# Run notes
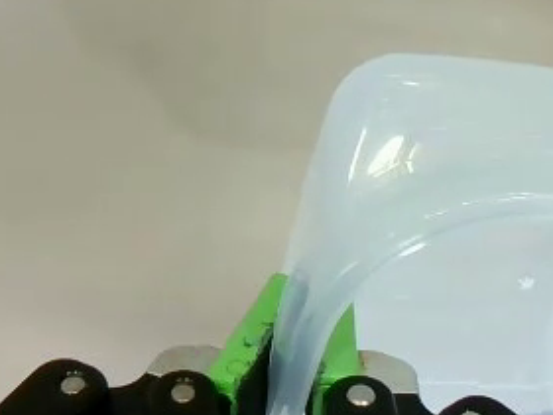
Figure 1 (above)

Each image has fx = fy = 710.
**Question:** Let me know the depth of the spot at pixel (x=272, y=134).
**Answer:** 0.316 m

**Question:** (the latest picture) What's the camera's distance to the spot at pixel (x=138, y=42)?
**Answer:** 0.285 m

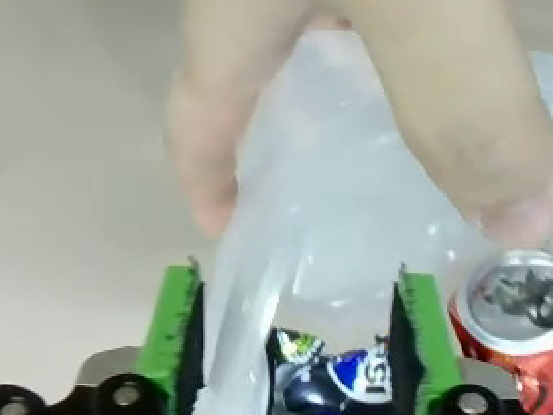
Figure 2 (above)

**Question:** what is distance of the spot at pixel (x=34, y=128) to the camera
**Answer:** 0.304 m

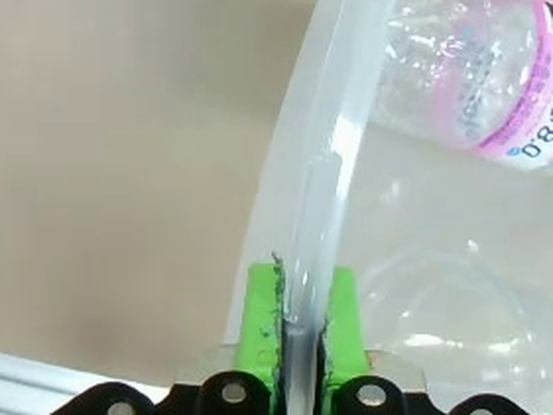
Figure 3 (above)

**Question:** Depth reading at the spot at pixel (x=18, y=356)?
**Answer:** 0.387 m

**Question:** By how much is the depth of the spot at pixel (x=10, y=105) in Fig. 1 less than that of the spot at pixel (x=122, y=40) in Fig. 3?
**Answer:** 0.083 m

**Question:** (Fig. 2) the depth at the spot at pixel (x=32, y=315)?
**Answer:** 0.347 m

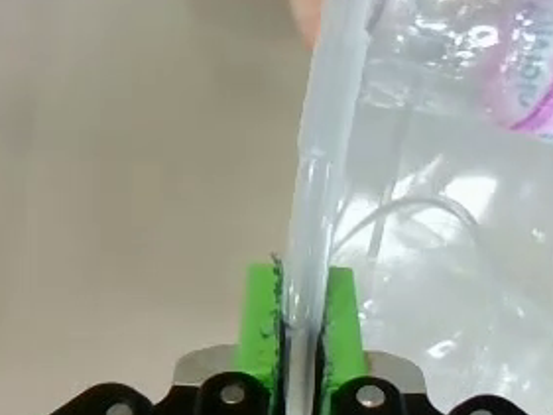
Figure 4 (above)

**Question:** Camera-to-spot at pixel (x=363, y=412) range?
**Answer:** 0.105 m

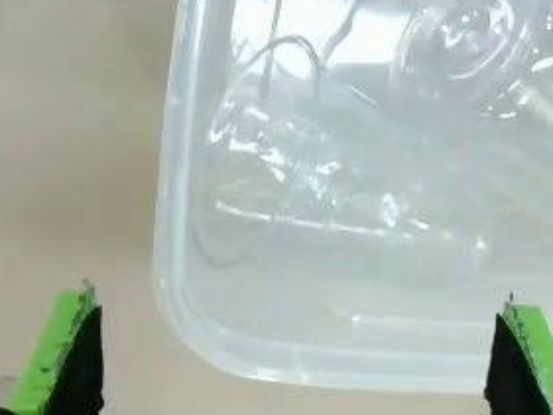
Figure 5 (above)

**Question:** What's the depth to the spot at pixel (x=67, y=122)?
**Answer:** 0.346 m

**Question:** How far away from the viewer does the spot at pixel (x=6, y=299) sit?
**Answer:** 0.359 m

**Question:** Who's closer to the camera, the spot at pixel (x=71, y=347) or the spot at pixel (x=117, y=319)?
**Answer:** the spot at pixel (x=71, y=347)

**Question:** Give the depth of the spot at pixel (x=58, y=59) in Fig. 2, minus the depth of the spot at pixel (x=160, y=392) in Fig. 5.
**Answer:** -0.099 m

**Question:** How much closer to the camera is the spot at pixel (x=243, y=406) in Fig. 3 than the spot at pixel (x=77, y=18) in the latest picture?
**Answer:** 0.229 m

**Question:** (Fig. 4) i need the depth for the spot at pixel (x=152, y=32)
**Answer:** 0.298 m

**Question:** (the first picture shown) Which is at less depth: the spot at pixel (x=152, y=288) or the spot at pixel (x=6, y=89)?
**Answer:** the spot at pixel (x=6, y=89)

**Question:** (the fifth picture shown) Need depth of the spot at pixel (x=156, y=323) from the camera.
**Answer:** 0.385 m

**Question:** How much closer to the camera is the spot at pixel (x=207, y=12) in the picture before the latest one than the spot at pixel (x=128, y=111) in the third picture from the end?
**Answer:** 0.083 m

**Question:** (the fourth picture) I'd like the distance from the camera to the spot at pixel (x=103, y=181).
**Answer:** 0.319 m

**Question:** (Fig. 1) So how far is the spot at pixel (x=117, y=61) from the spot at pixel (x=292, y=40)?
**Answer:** 0.074 m

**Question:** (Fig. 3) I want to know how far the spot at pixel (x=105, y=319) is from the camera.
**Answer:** 0.398 m

